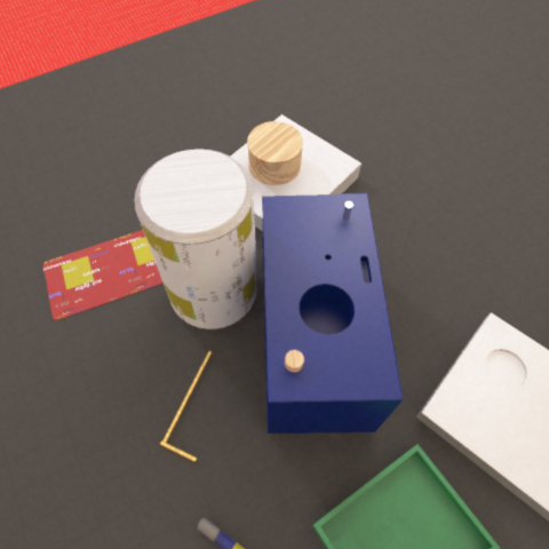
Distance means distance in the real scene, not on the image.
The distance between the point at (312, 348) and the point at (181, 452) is 11.6 cm.
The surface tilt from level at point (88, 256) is 0 degrees.
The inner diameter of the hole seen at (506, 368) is 2.6 cm.
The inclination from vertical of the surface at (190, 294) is 0 degrees.
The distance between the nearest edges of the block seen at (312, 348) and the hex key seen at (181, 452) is 3.7 cm.
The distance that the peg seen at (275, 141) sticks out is 2.8 cm.
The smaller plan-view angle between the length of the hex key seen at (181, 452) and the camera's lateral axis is 67 degrees.
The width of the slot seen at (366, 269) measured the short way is 0.5 cm.
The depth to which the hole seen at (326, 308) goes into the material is 2.3 cm.
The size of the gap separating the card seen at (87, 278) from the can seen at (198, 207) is 0.7 cm.
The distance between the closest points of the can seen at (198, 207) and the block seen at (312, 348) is 0.5 cm.
